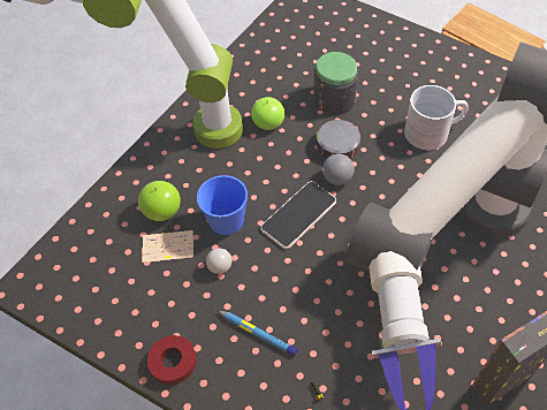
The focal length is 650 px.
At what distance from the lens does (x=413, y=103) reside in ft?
4.115

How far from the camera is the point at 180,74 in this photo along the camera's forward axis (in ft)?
8.472

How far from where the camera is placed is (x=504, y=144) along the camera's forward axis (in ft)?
3.082

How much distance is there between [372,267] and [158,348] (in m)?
0.353

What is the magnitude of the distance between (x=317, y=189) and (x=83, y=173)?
4.389 feet

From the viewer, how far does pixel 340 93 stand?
4.159 ft

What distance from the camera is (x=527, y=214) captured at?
112.9 cm

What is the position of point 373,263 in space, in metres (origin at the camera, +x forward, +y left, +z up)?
(1.005, -0.156, -0.091)

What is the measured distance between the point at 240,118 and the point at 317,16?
0.377 meters

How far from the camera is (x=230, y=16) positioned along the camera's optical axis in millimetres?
2764

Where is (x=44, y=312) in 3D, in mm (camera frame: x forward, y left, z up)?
(1107, 364, -172)

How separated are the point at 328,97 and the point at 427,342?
0.554 metres

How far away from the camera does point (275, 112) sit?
4.138 feet

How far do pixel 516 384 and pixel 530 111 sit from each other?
41.8 cm

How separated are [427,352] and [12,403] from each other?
54.53 inches

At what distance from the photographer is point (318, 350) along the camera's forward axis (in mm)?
1047

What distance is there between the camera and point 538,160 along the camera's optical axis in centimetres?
102.2

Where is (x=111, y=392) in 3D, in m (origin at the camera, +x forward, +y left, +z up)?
(1.902, 0.445, -0.519)
